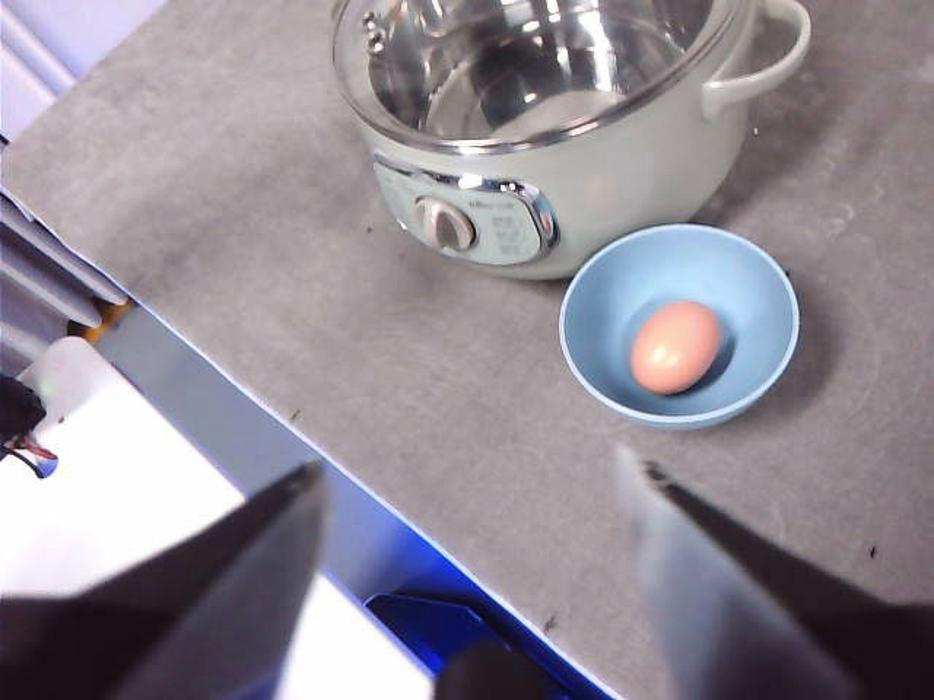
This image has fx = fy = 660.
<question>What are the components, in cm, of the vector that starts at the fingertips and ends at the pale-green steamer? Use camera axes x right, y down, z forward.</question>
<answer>(8.2, -11.2, 22.8)</answer>
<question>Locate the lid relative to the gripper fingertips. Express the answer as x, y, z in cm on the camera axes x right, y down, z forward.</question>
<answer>(3.6, -24.3, 36.4)</answer>
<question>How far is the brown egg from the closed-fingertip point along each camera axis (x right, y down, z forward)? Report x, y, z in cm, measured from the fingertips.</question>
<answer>(10.7, -2.7, 22.4)</answer>
